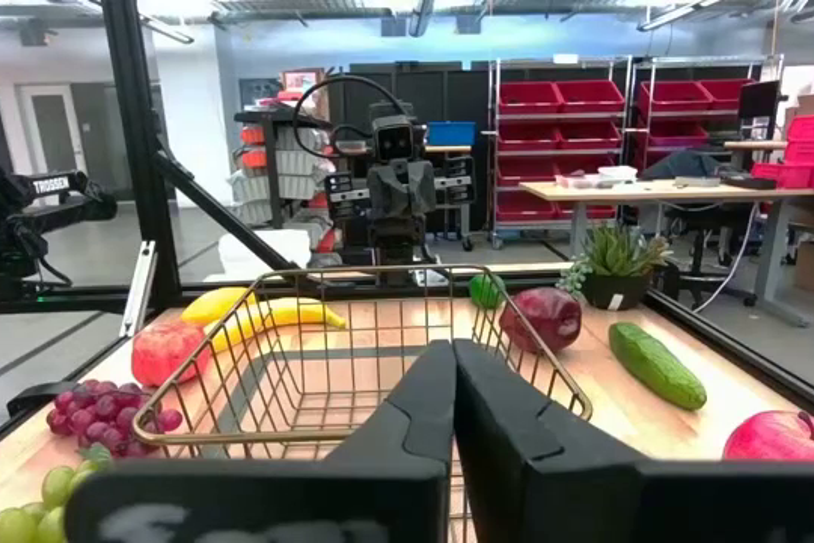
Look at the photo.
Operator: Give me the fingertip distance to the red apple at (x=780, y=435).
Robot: 29.0 cm
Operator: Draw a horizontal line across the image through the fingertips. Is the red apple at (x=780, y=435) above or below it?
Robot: below
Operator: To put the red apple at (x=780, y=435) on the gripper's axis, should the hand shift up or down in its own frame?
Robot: down
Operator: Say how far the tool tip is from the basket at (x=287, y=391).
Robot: 41.2 cm
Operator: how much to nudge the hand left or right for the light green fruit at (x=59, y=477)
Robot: left 21.6 cm
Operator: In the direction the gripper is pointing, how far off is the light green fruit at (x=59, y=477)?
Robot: 13.3 cm
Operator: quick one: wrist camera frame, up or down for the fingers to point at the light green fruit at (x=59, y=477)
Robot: down
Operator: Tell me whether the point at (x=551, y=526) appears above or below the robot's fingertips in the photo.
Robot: below
